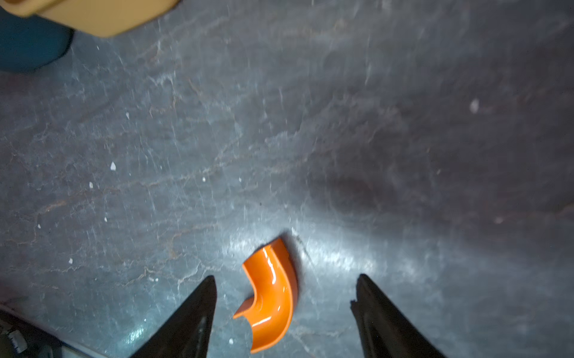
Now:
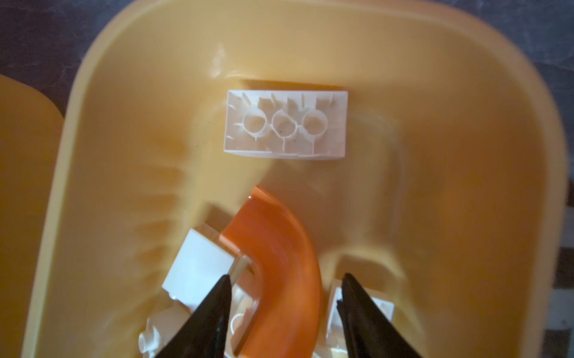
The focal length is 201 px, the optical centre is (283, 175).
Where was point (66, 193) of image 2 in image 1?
out of view
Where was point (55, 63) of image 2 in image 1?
out of view
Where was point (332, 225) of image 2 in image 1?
out of view
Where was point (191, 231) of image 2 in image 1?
out of view
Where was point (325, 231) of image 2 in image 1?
out of view
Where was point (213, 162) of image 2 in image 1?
out of view
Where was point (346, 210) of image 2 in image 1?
out of view
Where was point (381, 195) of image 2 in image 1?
out of view
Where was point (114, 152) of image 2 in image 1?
out of view
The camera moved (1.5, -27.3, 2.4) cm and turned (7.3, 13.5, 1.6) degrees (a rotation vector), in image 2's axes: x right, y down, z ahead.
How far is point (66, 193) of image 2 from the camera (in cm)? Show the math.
In image 1: out of view, so can't triangulate
Estimated depth ≈ 7.5 cm
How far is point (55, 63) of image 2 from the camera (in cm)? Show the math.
In image 1: out of view, so can't triangulate
Estimated depth ≈ 15.1 cm
